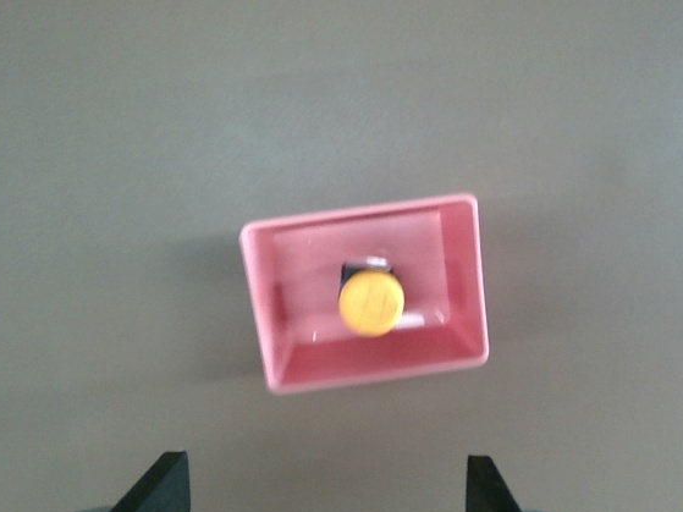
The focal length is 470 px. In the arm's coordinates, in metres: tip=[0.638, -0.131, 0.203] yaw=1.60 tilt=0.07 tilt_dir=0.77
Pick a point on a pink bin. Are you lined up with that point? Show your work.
Pink bin: pixel (427, 237)
Spot straight below the gripper: (334, 327)
Offset right in the image: about 0.072 m
Offset up in the image: about 0.069 m
Image right, in the arm's axes = (cos(yaw), sin(yaw)) = (cos(1.60), sin(1.60)) = (-0.029, 1.000)
Image up, in the arm's axes = (-sin(yaw), cos(yaw)) = (-1.000, -0.029)
Move = offset right * image right + offset up * image up = 0.072 * (-0.029, 1.000) + 0.069 * (-1.000, -0.029) = (-0.071, 0.070) m
New position = tip + move = (0.638, -0.131) + (-0.071, 0.070) = (0.567, -0.061) m
Length of the move = sqrt((-0.071)^2 + 0.070^2) = 0.100 m
Lined up (within 0.02 m)? 0.100 >= 0.02, so no
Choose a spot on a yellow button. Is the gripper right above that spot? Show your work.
Yellow button: pixel (373, 293)
Spot straight below the gripper: (334, 327)
Offset right in the image: about 0.024 m
Offset up in the image: about 0.040 m
Image right, in the arm's axes = (cos(yaw), sin(yaw)) = (cos(1.60), sin(1.60)) = (-0.029, 1.000)
Image up, in the arm's axes = (-sin(yaw), cos(yaw)) = (-1.000, -0.029)
Move = offset right * image right + offset up * image up = 0.024 * (-0.029, 1.000) + 0.040 * (-1.000, -0.029) = (-0.041, 0.023) m
New position = tip + move = (0.638, -0.131) + (-0.041, 0.023) = (0.597, -0.108) m
Length of the move = sqrt((-0.041)^2 + 0.023^2) = 0.047 m
Lined up (within 0.02 m)? 0.047 >= 0.02, so no
